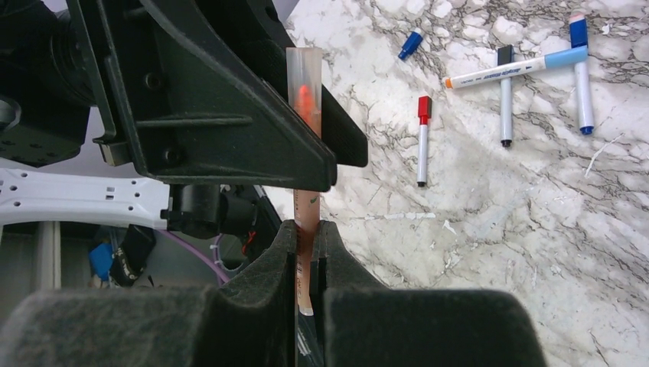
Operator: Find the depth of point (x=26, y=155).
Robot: Point (x=26, y=155) sits about 227 millimetres away.
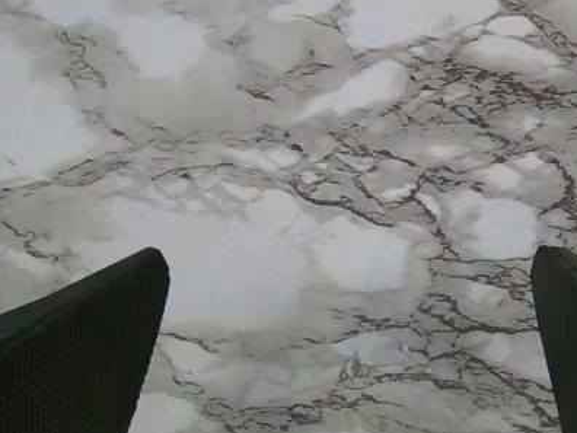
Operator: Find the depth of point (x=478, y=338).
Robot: Point (x=478, y=338) sits about 178 millimetres away.
